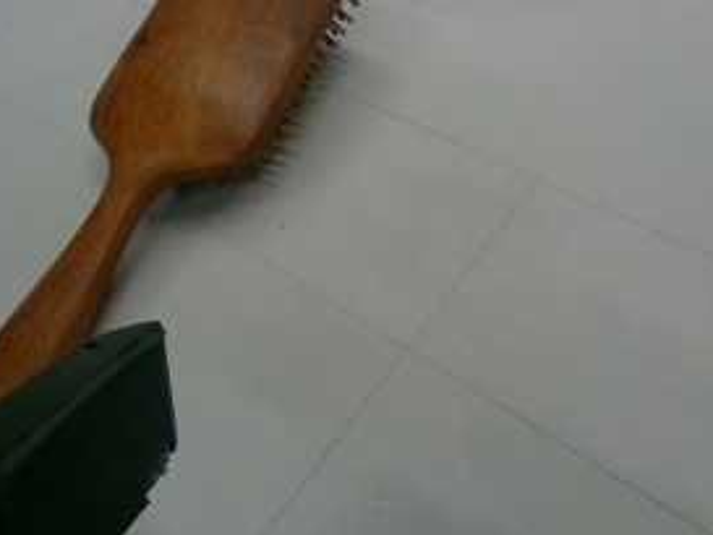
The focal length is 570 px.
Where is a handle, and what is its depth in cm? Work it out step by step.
Pixel: (43, 330)
Endpoints: (38, 284), (91, 321)
Size in pixels = sqrt((91 - 38)^2 + (321 - 284)^2) = 65 px
Actual size: about 2.4 cm
Depth = focal length * actual size / size in pixels = 570 * 2.4 / 65 = 21.0 cm
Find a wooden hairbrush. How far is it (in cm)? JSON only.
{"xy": [218, 66], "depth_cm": 22.0}
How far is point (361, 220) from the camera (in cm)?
23.3
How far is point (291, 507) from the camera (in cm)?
18.1
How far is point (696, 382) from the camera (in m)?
0.19
